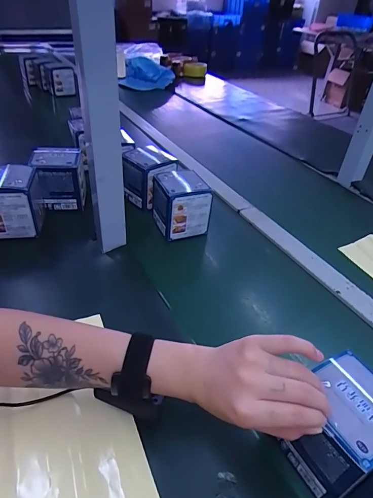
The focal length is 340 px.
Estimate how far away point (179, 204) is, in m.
0.569
